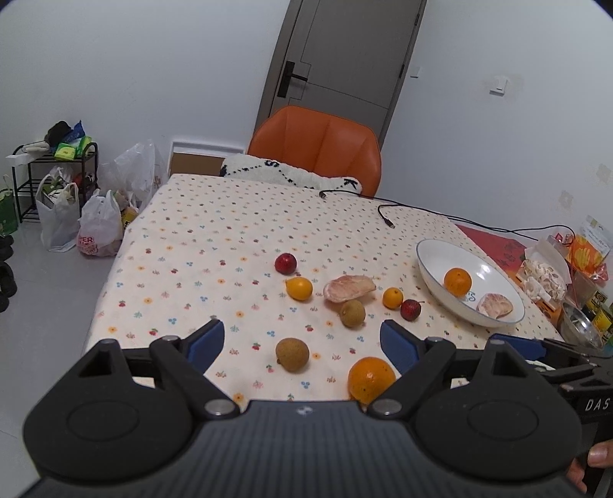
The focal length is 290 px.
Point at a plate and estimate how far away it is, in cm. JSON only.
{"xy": [437, 256], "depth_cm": 45.2}
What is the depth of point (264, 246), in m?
0.379
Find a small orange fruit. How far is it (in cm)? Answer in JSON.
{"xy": [458, 282], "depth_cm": 36.8}
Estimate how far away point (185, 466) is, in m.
0.038
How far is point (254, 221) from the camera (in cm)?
43.2
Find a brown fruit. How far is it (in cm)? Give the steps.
Location: (292, 353)
Edge pixels: (278, 342), (305, 365)
Size in the image = sqrt((305 - 278)^2 + (365 - 342)^2) = 35 px
Actual size: about 2.8 cm
Depth = focal length * actual size / size in the image = 290 * 2.8 / 35 = 23.2 cm
